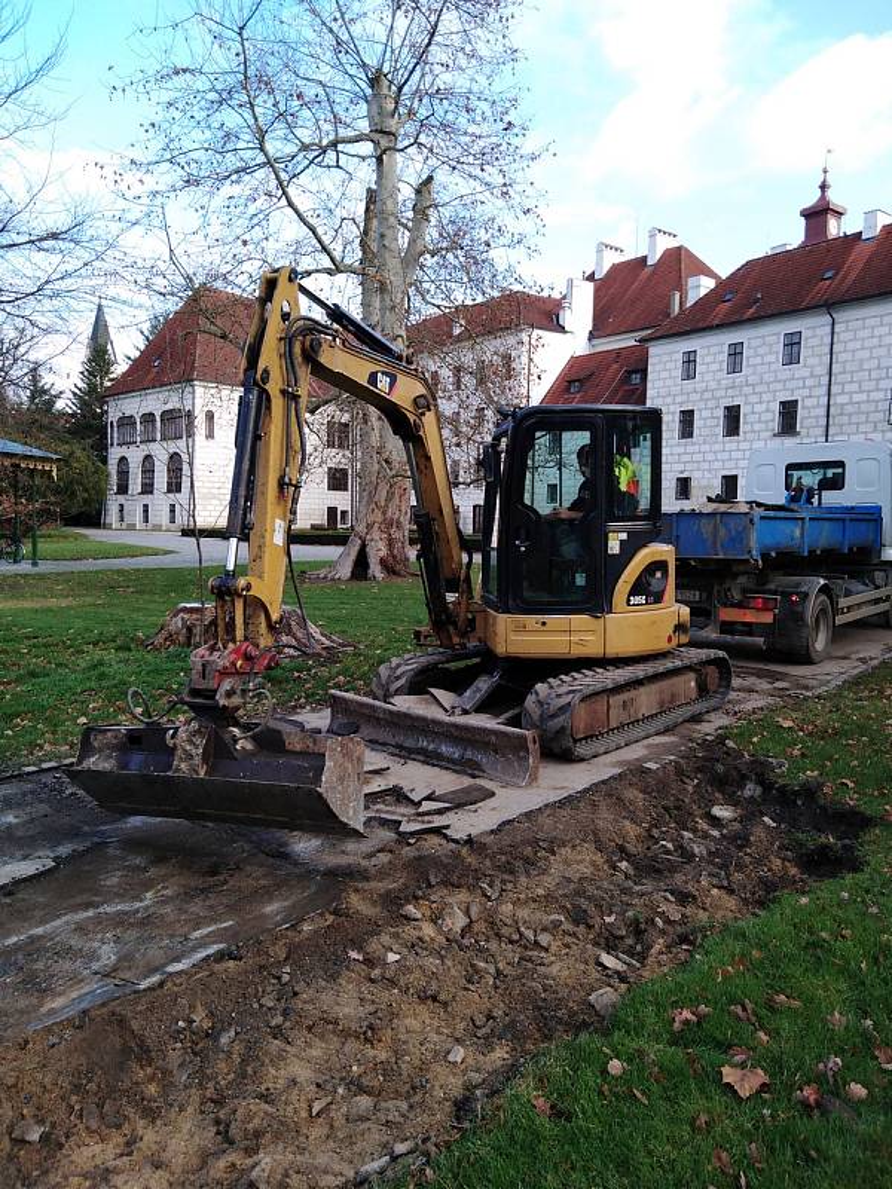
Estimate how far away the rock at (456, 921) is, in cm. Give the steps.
Opposite edges: (462, 909), (444, 934)
Actual size ≈ 14.2 cm
Size in the image = sqrt((462 - 444)^2 + (934 - 909)^2) = 31 px
Focal length ≈ 950 px
Distance from the camera = focal length * actual size / size in the image = 950 * 14.2 / 31 = 435.2 cm
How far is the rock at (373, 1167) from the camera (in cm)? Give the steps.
Opposite edges: (354, 1179), (391, 1160)
Actual size ≈ 12.5 cm
Size in the image = sqrt((391 - 354)^2 + (1179 - 1160)^2) = 42 px
Distance from the camera = focal length * actual size / size in the image = 950 * 12.5 / 42 = 282.7 cm
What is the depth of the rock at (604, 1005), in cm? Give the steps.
Opposite edges: (619, 991), (596, 1015)
Actual size ≈ 13.4 cm
Size in the image = sqrt((619 - 596)^2 + (1015 - 991)^2) = 33 px
Distance from the camera = focal length * actual size / size in the image = 950 * 13.4 / 33 = 385.8 cm
